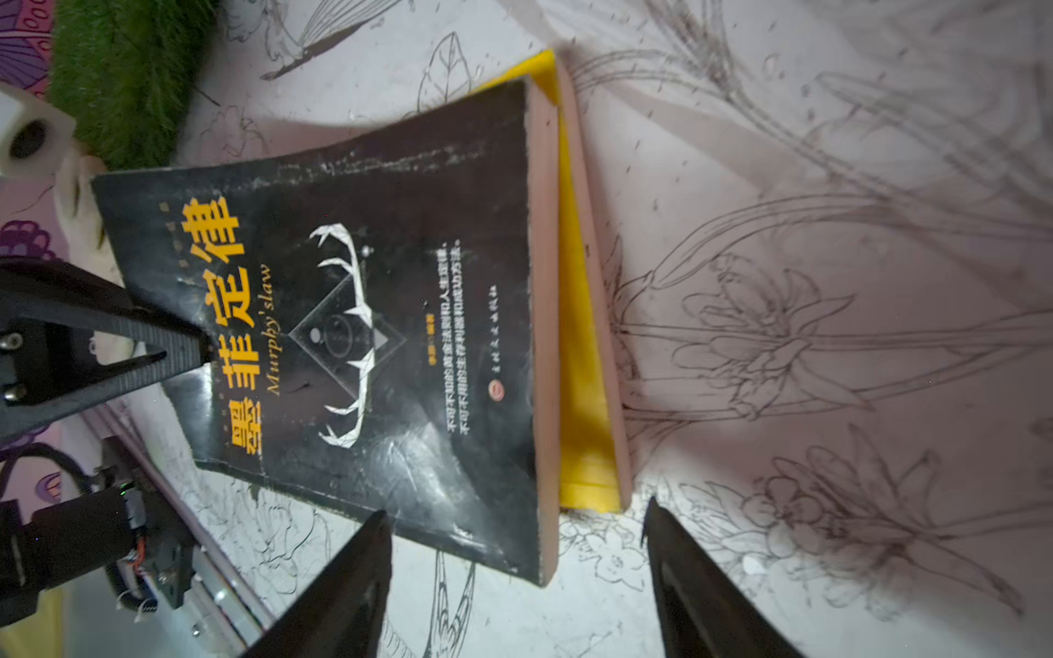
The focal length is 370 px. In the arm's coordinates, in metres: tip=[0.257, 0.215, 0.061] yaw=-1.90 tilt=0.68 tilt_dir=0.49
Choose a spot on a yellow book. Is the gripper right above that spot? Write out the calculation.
Yellow book: pixel (598, 474)
Where the gripper would land: (551, 492)
Offset right in the image ≈ 0.012 m
Offset up in the image ≈ 0.003 m
Image right, in the arm's axes = (cos(yaw), sin(yaw)) = (cos(-1.90), sin(-1.90)) = (-0.323, -0.946)
Image up, in the arm's axes = (-sin(yaw), cos(yaw)) = (0.946, -0.323)
Move = offset right × image right + offset up × image up = 0.012 × (-0.323, -0.946) + 0.003 × (0.946, -0.323) = (-0.001, -0.012) m
Goal = tip + move = (0.257, 0.215) + (-0.001, -0.012) = (0.256, 0.203) m
Distance to move = √((-0.001)² + (-0.012)²) = 0.012 m
Lined up (within 0.02 m)? 0.012 < 0.02, so yes
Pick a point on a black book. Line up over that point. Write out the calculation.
Black book: pixel (360, 266)
Where the gripper would land: (551, 492)
Offset right in the image ≈ -0.074 m
Offset up in the image ≈ 0.069 m
Image right, in the arm's axes = (cos(yaw), sin(yaw)) = (cos(-1.90), sin(-1.90)) = (-0.323, -0.946)
Image up, in the arm's axes = (-sin(yaw), cos(yaw)) = (0.946, -0.323)
Move = offset right × image right + offset up × image up = -0.074 × (-0.323, -0.946) + 0.069 × (0.946, -0.323) = (0.089, 0.048) m
Goal = tip + move = (0.257, 0.215) + (0.089, 0.048) = (0.346, 0.263) m
Distance to move = √(0.089² + 0.048²) = 0.101 m
Lined up to begin with (within 0.02 m)? 0.101 ≥ 0.02, so no
